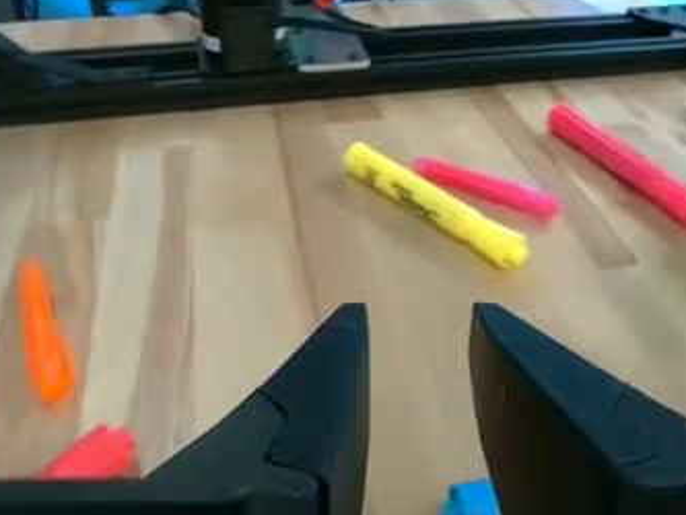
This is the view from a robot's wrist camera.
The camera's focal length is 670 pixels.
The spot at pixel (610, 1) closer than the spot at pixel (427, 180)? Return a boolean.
false

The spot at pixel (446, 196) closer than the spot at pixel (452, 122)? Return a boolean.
true

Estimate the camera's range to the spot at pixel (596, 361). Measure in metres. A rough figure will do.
It's roughly 0.28 metres from the lens.

